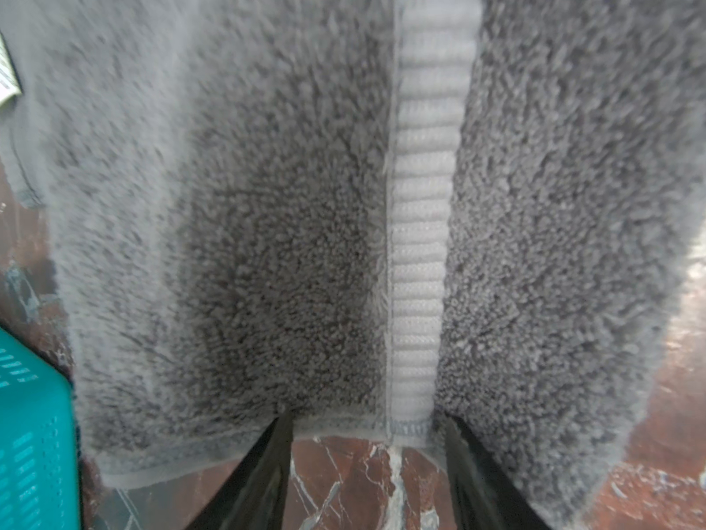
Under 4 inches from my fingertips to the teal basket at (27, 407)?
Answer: no
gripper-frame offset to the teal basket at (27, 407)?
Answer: 8.6 inches left, 3.0 inches down and 2.9 inches forward
